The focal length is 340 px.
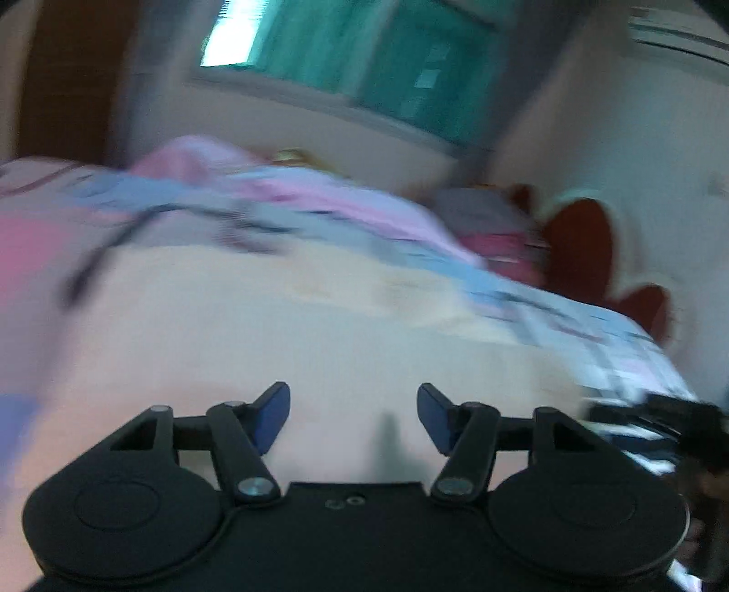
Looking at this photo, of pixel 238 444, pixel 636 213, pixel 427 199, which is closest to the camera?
pixel 238 444

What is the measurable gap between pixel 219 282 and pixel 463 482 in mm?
277

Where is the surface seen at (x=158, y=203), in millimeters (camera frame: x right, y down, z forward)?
(-283, -151, 402)

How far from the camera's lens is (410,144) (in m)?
1.803

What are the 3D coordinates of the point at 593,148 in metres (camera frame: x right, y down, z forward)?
(1.338, -0.927, 1.439)

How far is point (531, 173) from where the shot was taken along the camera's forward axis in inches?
75.25

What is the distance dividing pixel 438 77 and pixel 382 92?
368 mm

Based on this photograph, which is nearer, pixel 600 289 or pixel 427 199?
pixel 600 289

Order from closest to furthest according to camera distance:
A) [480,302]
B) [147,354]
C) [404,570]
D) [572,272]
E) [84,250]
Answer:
[404,570] < [147,354] < [84,250] < [480,302] < [572,272]

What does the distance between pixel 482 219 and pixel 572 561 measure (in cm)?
168.4

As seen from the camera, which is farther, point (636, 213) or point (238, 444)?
point (636, 213)

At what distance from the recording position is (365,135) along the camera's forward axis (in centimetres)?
172.4

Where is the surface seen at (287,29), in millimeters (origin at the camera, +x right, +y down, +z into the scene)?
(-378, -1485, 1307)

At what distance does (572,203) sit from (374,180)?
1141 mm

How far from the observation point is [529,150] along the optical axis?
1.864 meters

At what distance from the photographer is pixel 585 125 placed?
1.481 metres

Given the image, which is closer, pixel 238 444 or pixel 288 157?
pixel 238 444

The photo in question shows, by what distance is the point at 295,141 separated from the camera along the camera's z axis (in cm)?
165.4

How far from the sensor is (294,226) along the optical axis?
50.0 cm

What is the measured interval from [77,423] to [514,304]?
636 millimetres

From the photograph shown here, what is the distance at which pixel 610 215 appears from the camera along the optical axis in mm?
1281

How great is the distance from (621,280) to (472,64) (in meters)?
1.501

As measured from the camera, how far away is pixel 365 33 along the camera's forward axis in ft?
4.595
